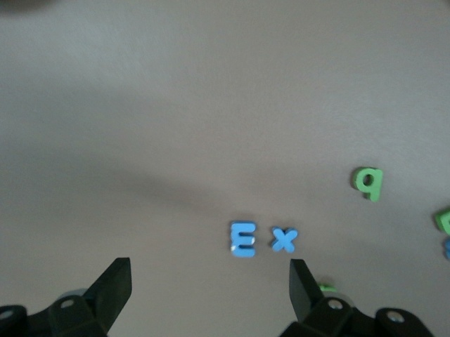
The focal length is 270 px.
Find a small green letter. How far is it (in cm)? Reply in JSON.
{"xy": [368, 178], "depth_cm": 26.3}
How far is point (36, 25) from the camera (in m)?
0.247
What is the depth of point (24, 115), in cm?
26.3
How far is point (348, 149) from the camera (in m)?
0.260
